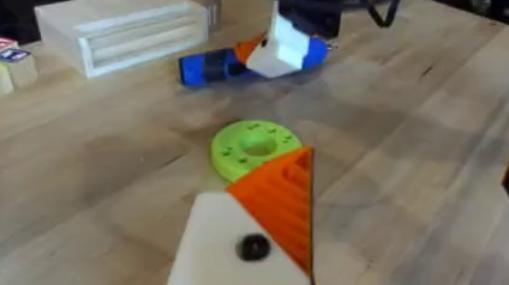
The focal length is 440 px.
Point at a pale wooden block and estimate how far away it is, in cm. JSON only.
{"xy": [123, 26], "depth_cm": 57.1}
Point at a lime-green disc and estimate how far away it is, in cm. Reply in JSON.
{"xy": [255, 149], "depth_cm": 45.2}
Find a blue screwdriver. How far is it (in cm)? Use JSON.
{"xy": [220, 66], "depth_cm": 54.5}
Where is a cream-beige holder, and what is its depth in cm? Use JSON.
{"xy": [203, 4], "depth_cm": 65.8}
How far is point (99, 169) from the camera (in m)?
0.411
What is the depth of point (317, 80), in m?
0.604
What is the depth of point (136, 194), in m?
0.390
